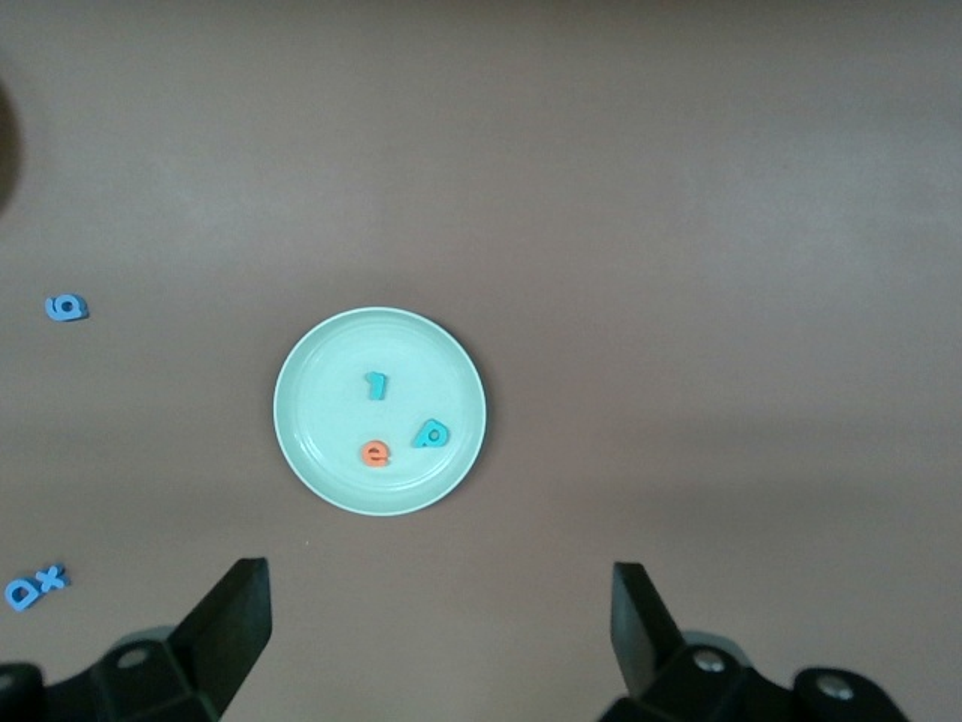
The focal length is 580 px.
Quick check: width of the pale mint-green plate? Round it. around 0.20 m
